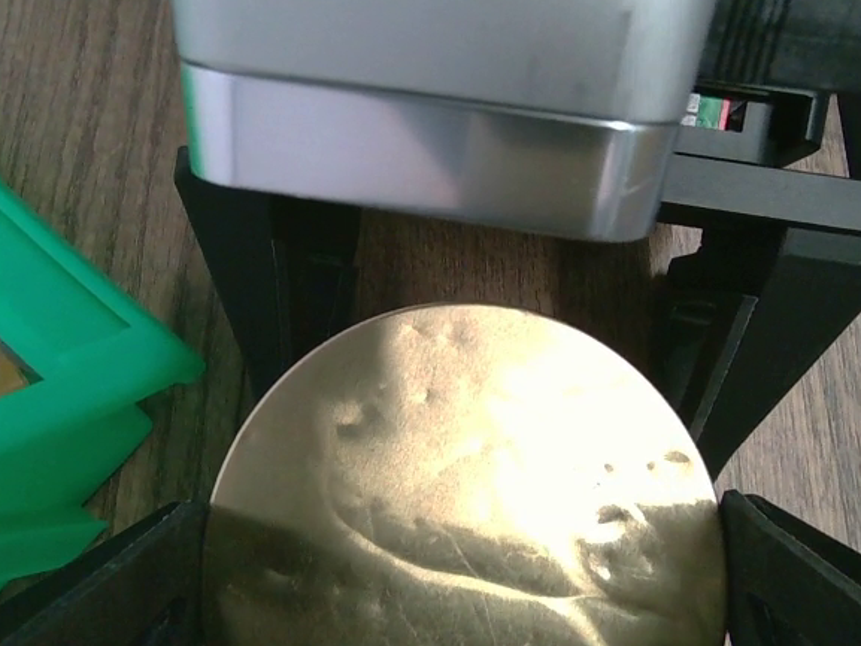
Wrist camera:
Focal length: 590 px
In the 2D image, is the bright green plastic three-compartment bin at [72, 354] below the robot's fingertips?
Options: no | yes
no
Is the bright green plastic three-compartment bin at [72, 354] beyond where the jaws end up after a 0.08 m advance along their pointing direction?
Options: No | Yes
No
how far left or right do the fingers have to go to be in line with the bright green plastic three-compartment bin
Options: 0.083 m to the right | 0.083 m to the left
0.083 m to the left
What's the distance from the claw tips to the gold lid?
0.011 m
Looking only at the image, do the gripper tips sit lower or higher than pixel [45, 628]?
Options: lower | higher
higher
